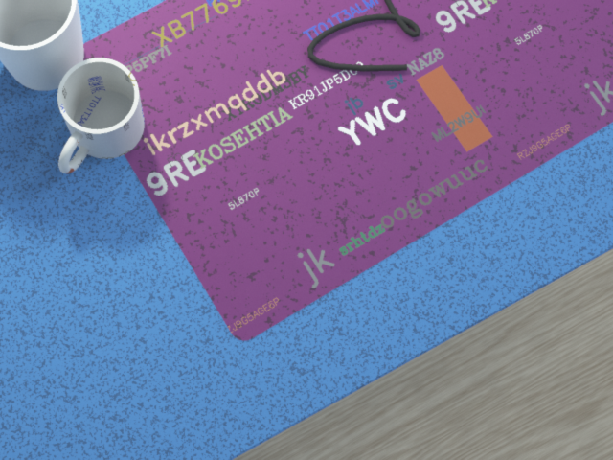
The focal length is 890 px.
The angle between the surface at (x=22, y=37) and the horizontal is 0 degrees.
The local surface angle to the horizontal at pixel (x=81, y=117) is 0 degrees.
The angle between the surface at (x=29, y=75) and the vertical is 5 degrees.
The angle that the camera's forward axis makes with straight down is 16 degrees.
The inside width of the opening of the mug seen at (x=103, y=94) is 7 centimeters.
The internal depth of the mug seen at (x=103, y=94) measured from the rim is 7 centimeters.
